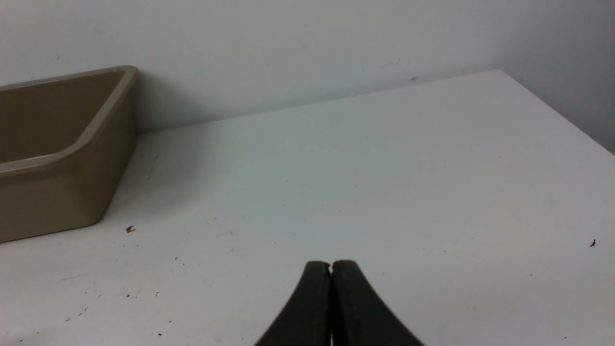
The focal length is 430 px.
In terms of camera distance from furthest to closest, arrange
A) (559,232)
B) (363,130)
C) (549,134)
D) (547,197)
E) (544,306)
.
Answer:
1. (363,130)
2. (549,134)
3. (547,197)
4. (559,232)
5. (544,306)

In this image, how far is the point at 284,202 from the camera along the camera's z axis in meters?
0.42

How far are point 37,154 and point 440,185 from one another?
1.650 ft

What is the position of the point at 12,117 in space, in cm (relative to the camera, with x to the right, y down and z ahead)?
(-37.4, -7.8, 53.7)

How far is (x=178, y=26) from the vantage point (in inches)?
20.35

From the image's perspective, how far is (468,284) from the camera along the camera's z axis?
0.31 metres

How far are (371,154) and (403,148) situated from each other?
0.04 meters

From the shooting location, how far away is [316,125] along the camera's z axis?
1.757 ft

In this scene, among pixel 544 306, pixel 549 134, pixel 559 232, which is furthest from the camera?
pixel 549 134

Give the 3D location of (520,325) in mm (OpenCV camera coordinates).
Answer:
(128, 91, 277)

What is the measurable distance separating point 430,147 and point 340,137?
103mm

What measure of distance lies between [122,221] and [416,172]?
0.953 ft

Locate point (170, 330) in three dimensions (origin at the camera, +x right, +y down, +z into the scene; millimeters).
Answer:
(-104, 107, 312)

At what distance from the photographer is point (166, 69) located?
0.55m

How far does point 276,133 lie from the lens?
1.751 ft

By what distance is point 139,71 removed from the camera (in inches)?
21.38

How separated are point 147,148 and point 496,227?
41.3cm

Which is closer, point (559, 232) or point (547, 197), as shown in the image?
point (559, 232)

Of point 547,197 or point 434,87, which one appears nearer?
point 547,197

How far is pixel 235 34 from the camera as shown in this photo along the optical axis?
20.83 inches

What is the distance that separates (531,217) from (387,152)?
0.16 m

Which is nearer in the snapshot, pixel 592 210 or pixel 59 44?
pixel 592 210

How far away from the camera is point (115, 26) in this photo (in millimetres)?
510
